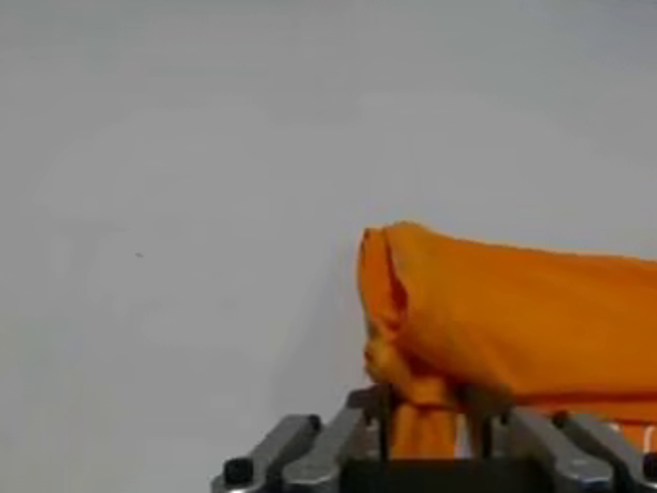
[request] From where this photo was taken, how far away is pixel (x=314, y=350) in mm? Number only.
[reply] 247
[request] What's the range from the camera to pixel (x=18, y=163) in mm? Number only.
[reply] 320
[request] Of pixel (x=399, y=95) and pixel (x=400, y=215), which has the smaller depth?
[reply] pixel (x=400, y=215)
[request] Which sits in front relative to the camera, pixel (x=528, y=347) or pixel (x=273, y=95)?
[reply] pixel (x=528, y=347)
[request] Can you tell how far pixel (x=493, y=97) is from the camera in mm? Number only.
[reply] 419
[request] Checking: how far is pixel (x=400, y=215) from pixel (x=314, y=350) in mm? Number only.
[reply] 96
